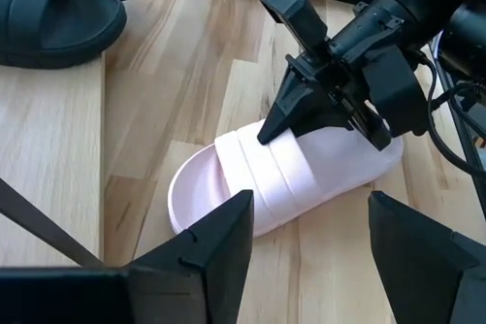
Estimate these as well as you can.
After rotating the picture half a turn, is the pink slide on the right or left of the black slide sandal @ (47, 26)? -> Left.
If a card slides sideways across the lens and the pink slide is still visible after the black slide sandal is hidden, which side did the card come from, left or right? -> Left.
